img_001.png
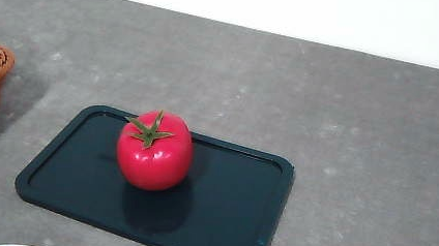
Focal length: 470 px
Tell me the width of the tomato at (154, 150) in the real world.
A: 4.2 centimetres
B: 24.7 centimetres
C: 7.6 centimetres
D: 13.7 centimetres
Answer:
C
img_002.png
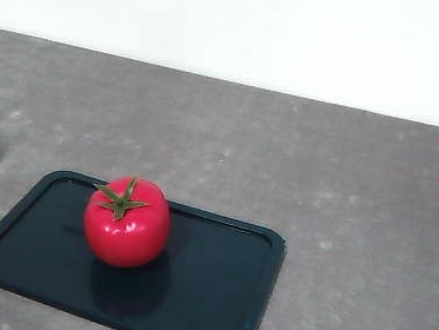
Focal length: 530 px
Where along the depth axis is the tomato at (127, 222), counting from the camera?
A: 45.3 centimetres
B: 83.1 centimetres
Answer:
A
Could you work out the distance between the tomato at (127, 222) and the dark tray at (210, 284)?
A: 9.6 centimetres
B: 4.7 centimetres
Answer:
A
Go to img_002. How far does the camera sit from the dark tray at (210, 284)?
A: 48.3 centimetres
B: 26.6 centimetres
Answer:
A
